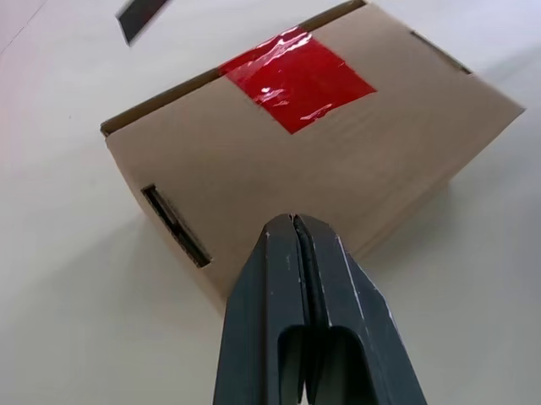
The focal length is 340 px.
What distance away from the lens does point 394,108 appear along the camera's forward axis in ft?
0.428

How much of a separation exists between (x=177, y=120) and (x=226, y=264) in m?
0.060

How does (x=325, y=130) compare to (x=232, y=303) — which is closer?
(x=232, y=303)

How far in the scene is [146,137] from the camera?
0.397ft

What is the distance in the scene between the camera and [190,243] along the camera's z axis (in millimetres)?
103

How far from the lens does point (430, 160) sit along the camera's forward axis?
120 mm

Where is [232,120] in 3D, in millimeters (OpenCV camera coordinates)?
(-14, -32, 125)

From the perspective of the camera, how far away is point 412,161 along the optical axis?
0.119 metres

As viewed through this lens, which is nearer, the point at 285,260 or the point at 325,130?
the point at 285,260

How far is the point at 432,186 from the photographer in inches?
4.55

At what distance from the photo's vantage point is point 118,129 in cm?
12.3

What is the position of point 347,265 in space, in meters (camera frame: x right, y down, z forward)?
(0.015, 0.012, 0.067)

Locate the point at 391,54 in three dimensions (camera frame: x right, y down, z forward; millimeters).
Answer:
(53, -66, 144)

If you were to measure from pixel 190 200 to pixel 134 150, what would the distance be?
0.030m

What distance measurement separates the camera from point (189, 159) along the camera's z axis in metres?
0.116

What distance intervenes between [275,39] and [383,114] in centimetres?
6.0

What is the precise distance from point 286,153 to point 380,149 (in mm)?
35

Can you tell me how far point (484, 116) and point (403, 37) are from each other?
0.052 meters

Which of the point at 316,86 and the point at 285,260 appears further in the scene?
the point at 316,86

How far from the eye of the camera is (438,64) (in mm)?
142

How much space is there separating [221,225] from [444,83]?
0.110m
